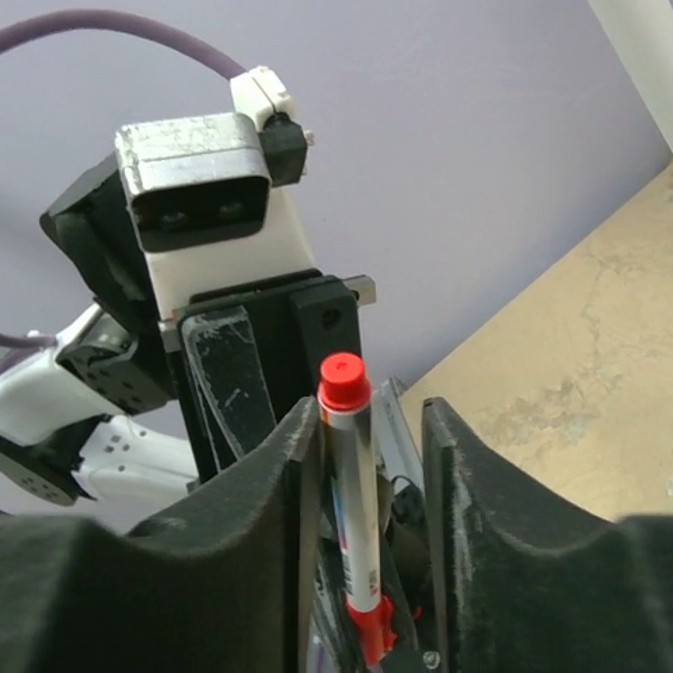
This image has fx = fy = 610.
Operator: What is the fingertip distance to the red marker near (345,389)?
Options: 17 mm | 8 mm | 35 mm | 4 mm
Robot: 35 mm
